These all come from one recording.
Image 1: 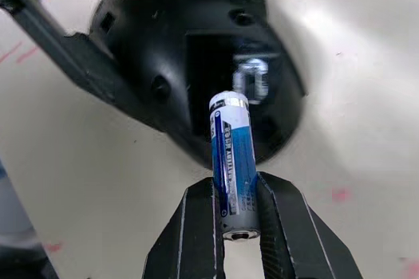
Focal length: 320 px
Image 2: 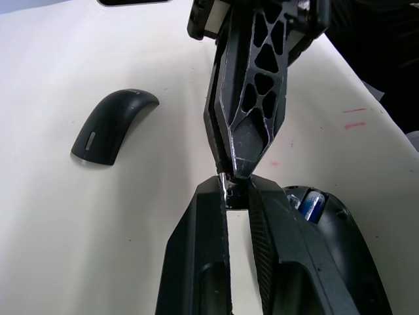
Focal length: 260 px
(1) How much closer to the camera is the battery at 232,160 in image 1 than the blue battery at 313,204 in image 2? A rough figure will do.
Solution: 8 centimetres
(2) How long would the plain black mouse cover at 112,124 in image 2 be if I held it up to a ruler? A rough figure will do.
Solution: about 10 centimetres
